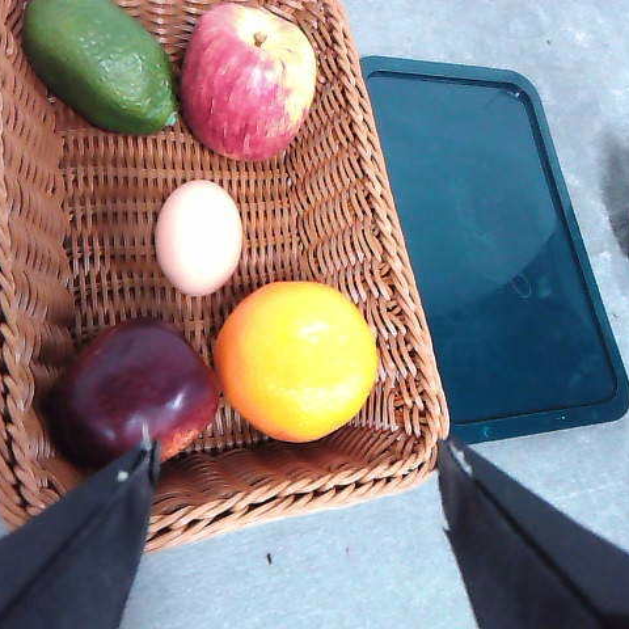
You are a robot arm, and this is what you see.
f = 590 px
From the camera's viewpoint, the closer of the egg and the basket is the basket.
To fit around the dark red fruit, the fingers should spread 3 inches.
Of the dark red fruit and the red apple, the more remote from the camera is the red apple.
